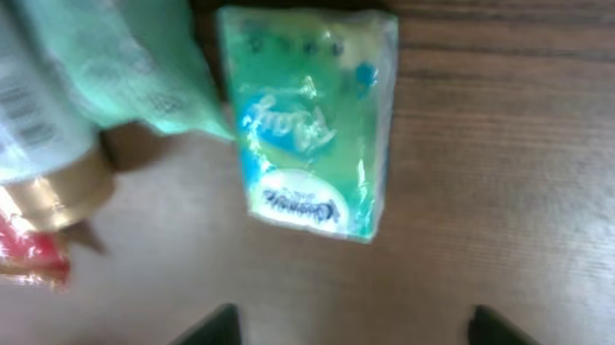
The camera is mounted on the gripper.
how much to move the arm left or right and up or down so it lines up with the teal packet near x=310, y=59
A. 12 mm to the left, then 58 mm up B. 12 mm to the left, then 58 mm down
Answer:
A.
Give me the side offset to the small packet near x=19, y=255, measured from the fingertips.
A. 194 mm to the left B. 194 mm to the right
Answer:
A.
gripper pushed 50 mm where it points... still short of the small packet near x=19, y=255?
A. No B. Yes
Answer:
B.
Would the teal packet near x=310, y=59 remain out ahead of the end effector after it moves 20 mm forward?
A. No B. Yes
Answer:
B.
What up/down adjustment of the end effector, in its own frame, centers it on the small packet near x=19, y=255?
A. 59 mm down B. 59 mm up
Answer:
A.
